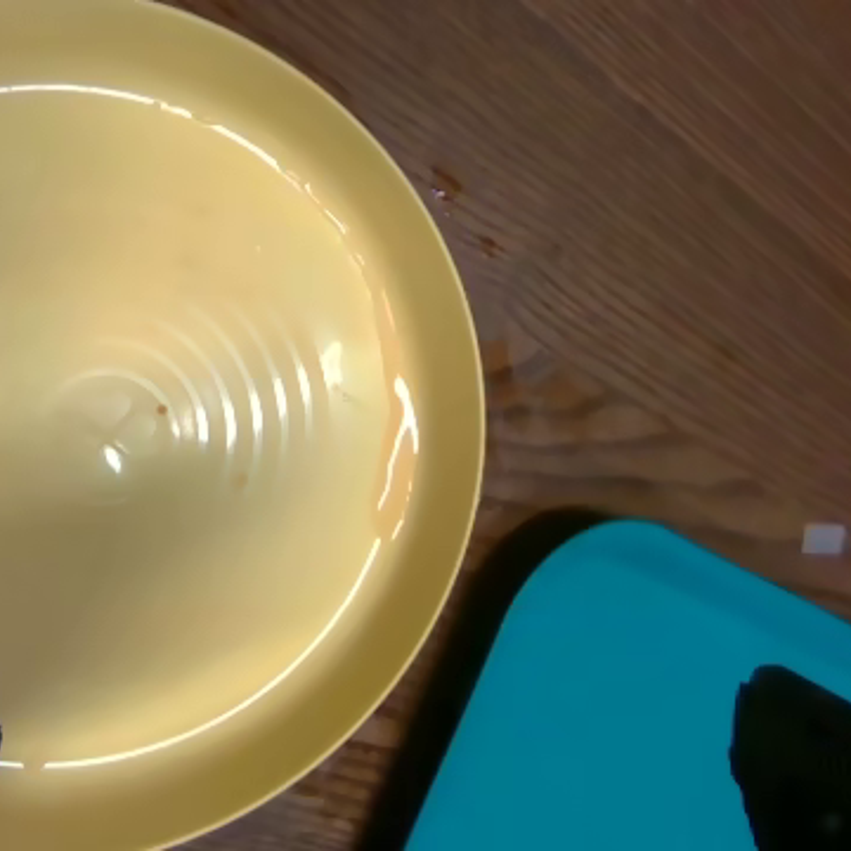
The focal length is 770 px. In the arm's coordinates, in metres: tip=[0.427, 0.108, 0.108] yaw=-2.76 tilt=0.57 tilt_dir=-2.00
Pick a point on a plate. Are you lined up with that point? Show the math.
Plate: at (43, 377)
Going straight down, the gripper lands at: (180, 533)
Gap right in the image ≈ -0.031 m
Gap up in the image ≈ 0.038 m
Image right, in the arm's axes = (cos(yaw), sin(yaw)) = (cos(-2.76), sin(-2.76)) = (-0.928, -0.372)
Image up, in the arm's axes = (-sin(yaw), cos(yaw)) = (0.372, -0.928)
Move = gap right * image right + gap up * image up = -0.031 * (-0.928, -0.372) + 0.038 * (0.372, -0.928) = (0.043, -0.024) m
Goal = tip + move = (0.427, 0.108) + (0.043, -0.024) = (0.470, 0.084) m
Length of the move = sqrt(0.043^2 + (-0.024)^2) = 0.049 m
Lined up (within 0.02 m)? 0.049 >= 0.02, so no
